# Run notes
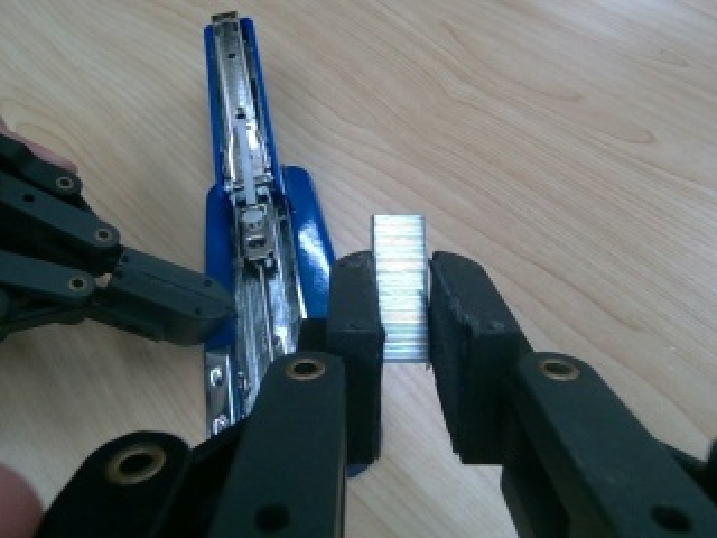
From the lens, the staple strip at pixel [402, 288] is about 10 centimetres away.
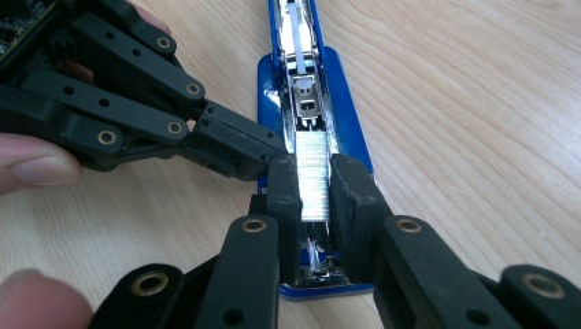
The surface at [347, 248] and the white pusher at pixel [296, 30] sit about 12 centimetres from each other.
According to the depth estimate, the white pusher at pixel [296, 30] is 15 centimetres from the camera.
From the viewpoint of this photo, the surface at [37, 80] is 9 centimetres away.
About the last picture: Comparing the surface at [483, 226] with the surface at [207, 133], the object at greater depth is the surface at [483, 226].
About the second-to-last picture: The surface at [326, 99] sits 26 centimetres from the camera.
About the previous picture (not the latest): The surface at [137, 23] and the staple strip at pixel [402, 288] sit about 31 centimetres from each other.
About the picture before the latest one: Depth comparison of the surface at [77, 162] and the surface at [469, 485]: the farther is the surface at [77, 162].
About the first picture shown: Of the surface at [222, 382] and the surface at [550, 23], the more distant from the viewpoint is the surface at [550, 23].
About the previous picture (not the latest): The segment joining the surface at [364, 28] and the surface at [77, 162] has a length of 18 centimetres.
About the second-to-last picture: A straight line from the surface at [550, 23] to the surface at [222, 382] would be 27 centimetres long.
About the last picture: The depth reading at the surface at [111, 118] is 10 centimetres.
